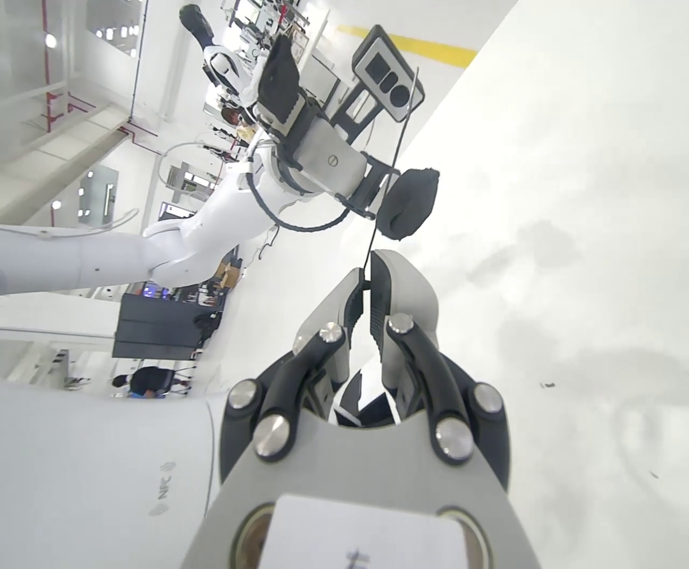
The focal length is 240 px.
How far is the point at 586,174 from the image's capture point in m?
0.259

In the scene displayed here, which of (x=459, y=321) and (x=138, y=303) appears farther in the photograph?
(x=138, y=303)

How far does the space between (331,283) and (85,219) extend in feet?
23.047

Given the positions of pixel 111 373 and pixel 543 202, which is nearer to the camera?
pixel 543 202

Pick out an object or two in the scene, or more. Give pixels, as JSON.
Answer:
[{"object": "zip tie", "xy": [404, 130]}]

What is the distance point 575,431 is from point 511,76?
0.464 meters

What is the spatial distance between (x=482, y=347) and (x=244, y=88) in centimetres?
289.6

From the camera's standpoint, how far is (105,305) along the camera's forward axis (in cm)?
466.3

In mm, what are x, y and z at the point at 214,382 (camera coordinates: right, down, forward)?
(-2271, 1758, 3611)

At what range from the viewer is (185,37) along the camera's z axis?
18.080ft

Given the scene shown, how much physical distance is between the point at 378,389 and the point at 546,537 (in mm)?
604

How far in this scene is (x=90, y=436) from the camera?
222 mm

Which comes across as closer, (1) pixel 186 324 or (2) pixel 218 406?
(2) pixel 218 406

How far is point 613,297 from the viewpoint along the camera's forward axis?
216 mm

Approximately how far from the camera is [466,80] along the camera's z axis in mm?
436

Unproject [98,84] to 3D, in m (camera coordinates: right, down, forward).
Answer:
(-6.350, -4.329, 5.679)

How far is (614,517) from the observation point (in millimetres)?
180

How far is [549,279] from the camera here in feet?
0.841
